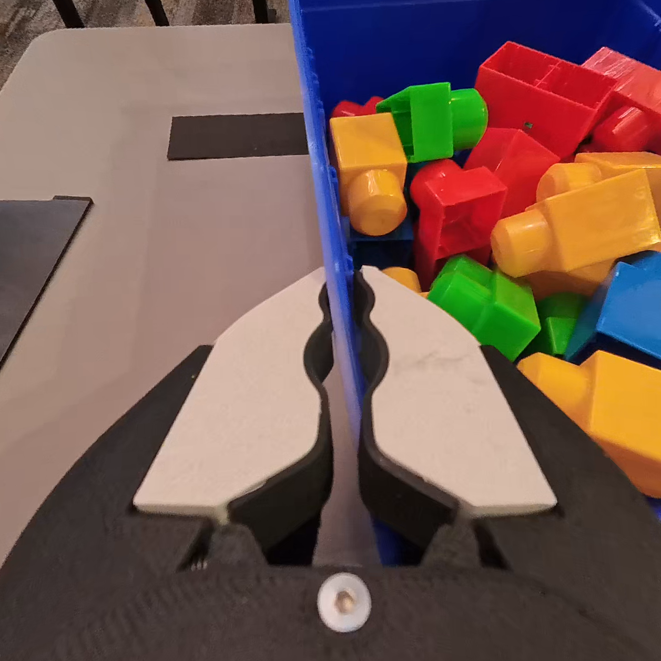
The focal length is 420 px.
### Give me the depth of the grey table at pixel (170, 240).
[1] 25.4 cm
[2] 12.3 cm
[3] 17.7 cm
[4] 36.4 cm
1

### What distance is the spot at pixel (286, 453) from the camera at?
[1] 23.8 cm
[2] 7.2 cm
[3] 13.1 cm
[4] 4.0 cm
2

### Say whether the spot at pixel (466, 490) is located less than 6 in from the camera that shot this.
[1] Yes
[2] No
1

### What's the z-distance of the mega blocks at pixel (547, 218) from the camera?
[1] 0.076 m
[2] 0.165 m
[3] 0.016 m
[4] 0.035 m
2

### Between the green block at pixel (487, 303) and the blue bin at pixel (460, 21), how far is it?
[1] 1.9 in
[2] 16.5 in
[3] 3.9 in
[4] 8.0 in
4

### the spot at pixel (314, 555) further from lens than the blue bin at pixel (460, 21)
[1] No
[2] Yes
1

